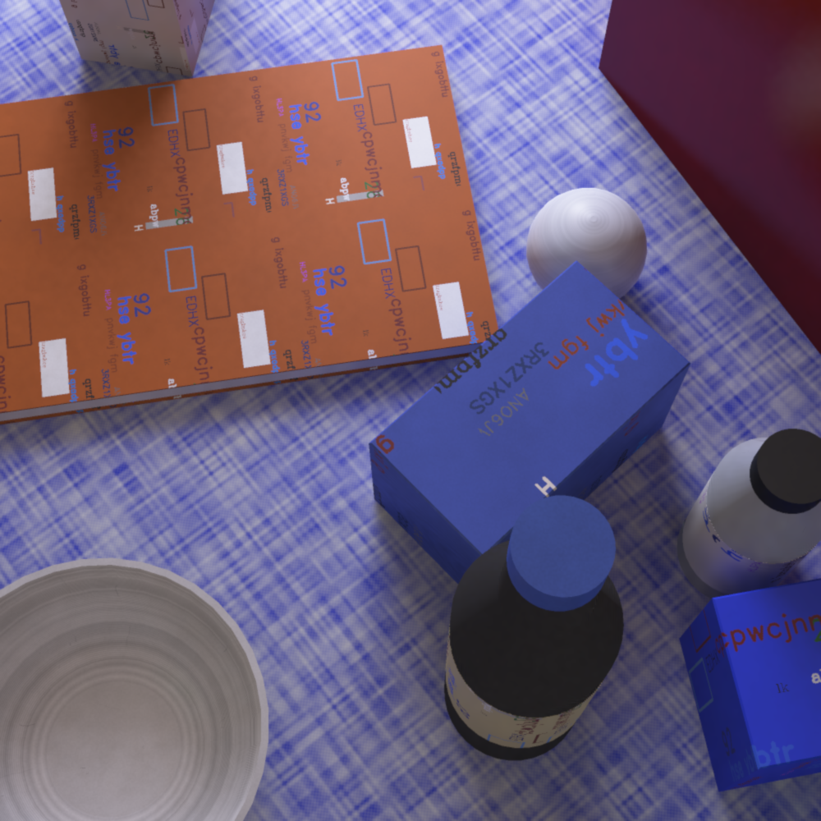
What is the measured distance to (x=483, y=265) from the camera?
671mm

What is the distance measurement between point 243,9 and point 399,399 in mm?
241

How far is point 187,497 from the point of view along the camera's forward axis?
64.4 cm

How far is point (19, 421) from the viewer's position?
657 millimetres

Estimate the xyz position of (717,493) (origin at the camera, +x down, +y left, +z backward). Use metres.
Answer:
(0.033, -0.122, -0.555)

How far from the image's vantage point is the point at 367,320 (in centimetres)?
66.0

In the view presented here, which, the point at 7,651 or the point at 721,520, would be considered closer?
the point at 721,520

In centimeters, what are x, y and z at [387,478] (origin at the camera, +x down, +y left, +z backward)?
(2.9, 1.0, -59.1)

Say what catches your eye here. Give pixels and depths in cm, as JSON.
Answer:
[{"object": "ball", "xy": [588, 239], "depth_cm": 63.0}, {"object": "bottle", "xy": [534, 630], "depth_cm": 43.2}]

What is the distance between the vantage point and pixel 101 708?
0.604m

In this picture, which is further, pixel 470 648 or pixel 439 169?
pixel 439 169

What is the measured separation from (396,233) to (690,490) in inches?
7.35

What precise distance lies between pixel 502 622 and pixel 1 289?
0.341m

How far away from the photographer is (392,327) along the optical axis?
65.9 centimetres

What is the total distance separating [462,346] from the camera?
25.99 inches

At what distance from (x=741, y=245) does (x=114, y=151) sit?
315 millimetres

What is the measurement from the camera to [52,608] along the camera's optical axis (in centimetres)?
59.4

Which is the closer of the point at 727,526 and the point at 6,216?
the point at 727,526
